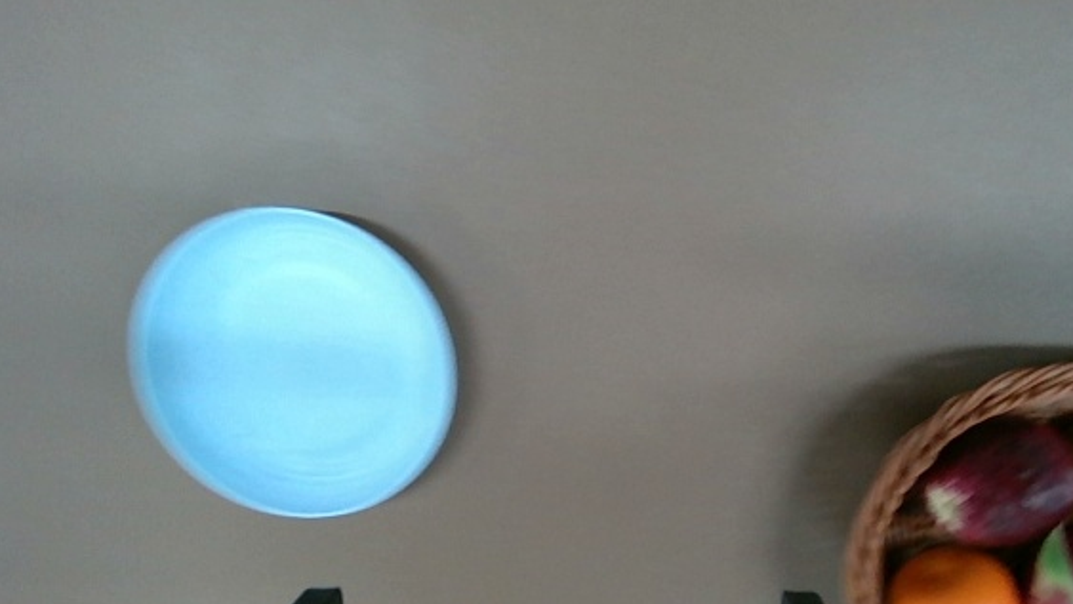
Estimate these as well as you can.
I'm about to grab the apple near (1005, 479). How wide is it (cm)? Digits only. 8.1
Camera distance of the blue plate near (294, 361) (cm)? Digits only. 47.0
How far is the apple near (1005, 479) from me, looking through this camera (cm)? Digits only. 40.1
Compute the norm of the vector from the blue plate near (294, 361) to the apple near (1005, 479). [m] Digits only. 0.428
